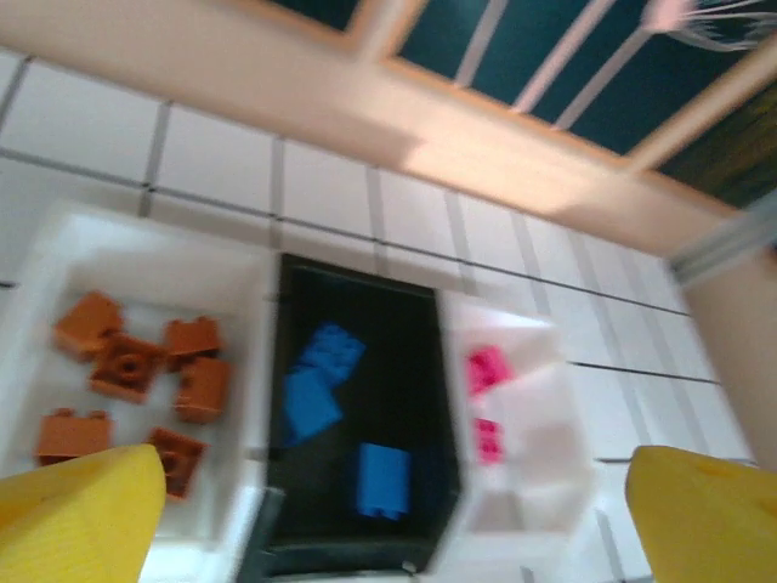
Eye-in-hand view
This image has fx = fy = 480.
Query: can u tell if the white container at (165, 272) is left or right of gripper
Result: left
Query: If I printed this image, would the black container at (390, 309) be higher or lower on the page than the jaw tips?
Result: higher
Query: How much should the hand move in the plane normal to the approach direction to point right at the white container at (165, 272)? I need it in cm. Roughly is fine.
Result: 14 centimeters left, then 5 centimeters down
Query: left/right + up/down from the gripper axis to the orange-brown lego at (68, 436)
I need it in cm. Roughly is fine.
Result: 16 centimeters left, then 10 centimeters down
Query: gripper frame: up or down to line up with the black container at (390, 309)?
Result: down
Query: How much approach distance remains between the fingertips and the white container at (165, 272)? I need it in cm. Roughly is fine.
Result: 20 centimeters
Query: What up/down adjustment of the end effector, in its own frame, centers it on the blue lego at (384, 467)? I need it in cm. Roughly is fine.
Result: 17 centimeters down
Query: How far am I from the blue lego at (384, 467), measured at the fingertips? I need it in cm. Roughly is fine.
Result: 23 centimeters
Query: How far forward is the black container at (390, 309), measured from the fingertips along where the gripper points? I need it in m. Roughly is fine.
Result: 0.23 meters
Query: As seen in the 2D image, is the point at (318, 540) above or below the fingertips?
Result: below
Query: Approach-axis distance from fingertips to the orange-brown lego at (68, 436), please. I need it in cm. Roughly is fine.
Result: 11 centimeters
